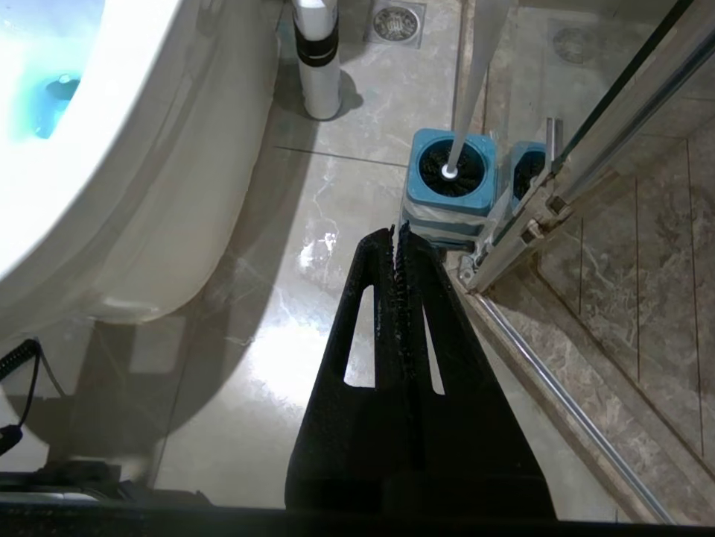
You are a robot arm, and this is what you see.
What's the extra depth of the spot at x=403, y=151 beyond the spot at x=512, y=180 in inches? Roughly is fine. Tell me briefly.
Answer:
I'd say 11 inches.
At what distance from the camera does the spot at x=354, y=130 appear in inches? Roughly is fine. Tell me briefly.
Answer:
Somewhere near 31 inches.
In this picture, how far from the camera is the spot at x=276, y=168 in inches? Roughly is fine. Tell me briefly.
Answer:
Looks like 30 inches.
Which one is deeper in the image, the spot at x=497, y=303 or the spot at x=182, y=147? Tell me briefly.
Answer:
It's the spot at x=497, y=303.
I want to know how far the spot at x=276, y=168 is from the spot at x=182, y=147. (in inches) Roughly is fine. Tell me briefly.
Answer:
~11 inches
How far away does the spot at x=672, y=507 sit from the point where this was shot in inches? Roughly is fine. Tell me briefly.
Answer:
23 inches from the camera.
